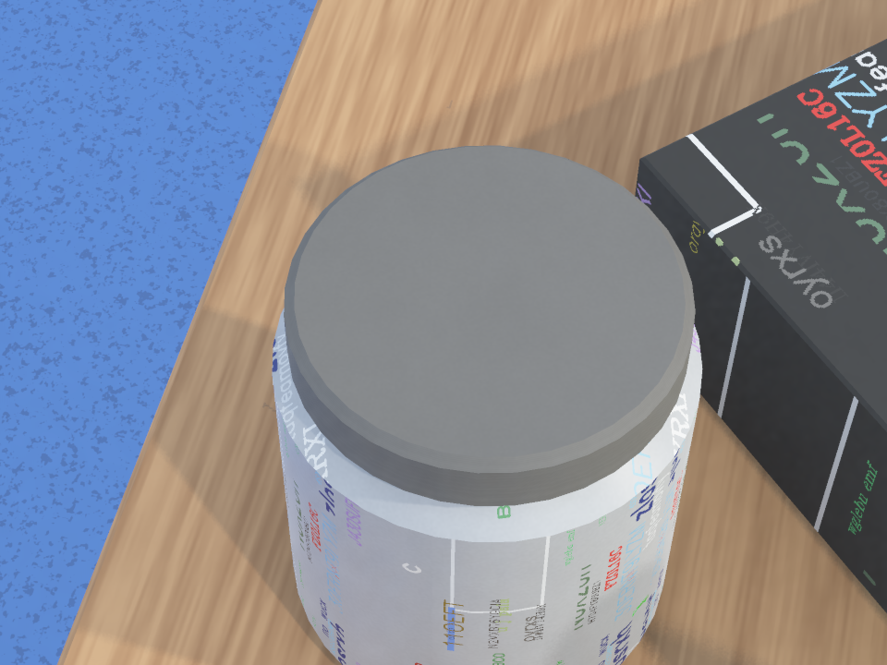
Measured point to point, the surface at (487, 411) and the surface at (874, 116) are 5.9 in apart.
Measured from the camera, the surface at (69, 643) is 17.0 in away.
Relative to the camera, the jar at (484, 412) sits at a depth of 13.7 in.
Of the surface at (839, 54) and the surface at (487, 411), the one farther from the camera is the surface at (839, 54).
From the viewpoint of this photo, the surface at (433, 211) is 14.8 in away.
The estimated distance from the surface at (731, 308) to the jar at (484, 412) is 4.2 in.
